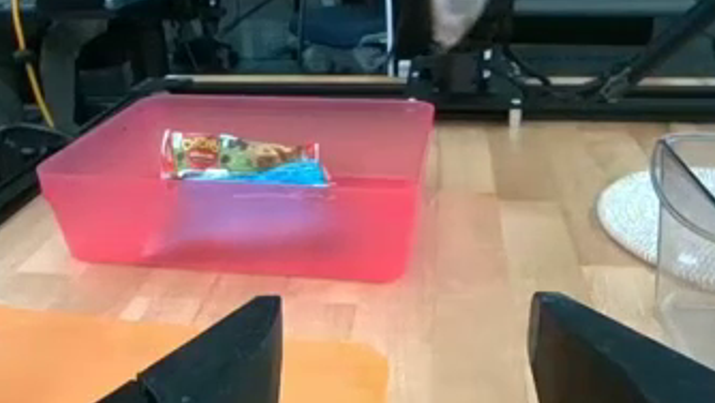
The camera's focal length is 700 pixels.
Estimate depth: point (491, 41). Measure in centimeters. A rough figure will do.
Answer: 75
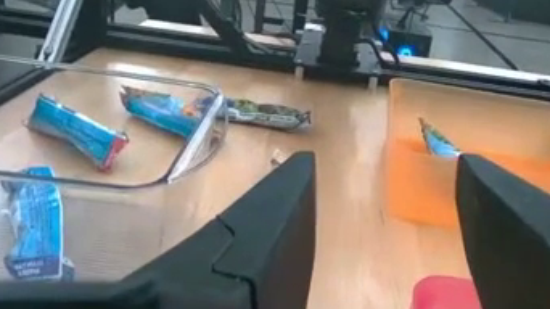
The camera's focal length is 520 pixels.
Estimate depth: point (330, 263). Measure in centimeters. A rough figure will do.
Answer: 39
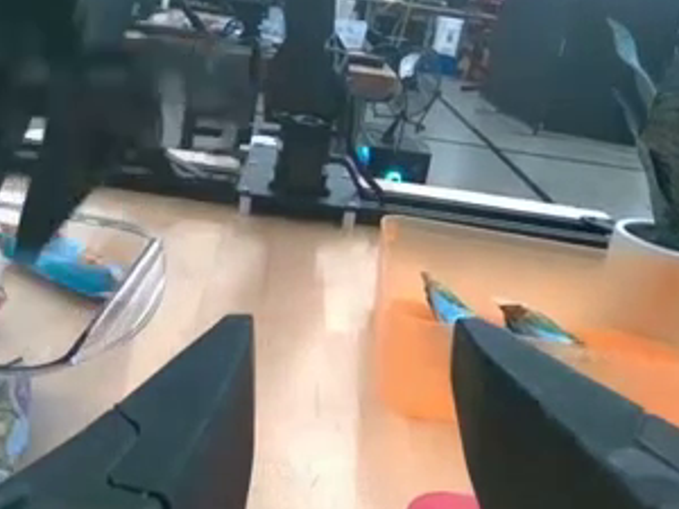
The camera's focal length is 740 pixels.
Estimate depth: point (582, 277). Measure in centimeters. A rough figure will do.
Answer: 61
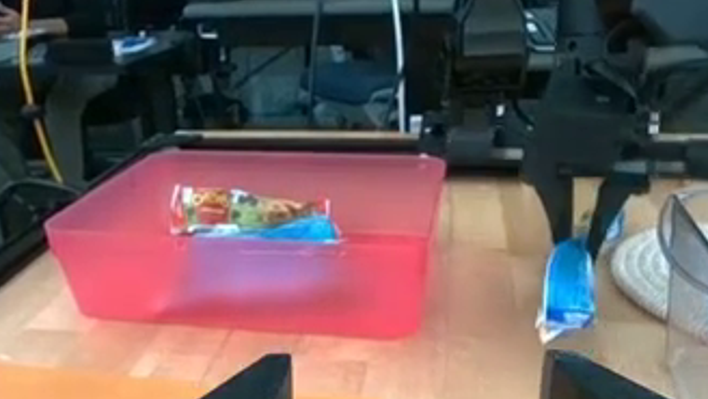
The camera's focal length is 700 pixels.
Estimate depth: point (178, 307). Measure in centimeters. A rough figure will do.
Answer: 46
